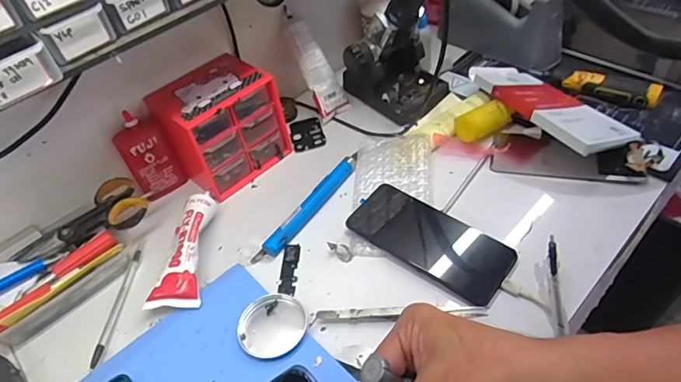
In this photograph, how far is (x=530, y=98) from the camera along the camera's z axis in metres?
0.59

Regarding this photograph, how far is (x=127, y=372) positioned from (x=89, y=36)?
297mm

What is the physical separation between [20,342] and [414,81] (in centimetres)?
56.8

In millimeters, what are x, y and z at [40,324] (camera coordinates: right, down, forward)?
(-313, 140, 485)

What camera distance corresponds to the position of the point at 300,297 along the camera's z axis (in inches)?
18.60

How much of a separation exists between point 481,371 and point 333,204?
312 mm

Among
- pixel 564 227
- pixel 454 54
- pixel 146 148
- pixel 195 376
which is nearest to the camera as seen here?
pixel 195 376

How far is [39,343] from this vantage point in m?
0.47

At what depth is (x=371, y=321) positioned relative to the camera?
43.5 cm

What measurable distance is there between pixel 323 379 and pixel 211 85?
13.84 inches

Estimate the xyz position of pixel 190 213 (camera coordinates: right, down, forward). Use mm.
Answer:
(-169, 26, 522)

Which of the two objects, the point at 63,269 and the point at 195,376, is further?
the point at 63,269

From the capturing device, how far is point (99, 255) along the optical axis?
0.51 metres

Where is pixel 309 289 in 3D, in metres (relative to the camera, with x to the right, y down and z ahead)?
(-0.032, 0.102, 0.478)

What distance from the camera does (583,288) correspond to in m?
0.44

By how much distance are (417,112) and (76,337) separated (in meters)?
0.48

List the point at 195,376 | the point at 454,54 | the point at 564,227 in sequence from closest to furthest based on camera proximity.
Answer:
the point at 195,376, the point at 564,227, the point at 454,54

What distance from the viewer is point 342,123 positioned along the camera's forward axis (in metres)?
0.66

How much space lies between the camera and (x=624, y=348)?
309 millimetres

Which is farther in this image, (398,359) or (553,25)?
(553,25)

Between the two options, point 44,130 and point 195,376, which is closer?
point 195,376

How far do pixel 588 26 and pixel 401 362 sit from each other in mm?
576

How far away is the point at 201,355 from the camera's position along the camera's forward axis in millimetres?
433
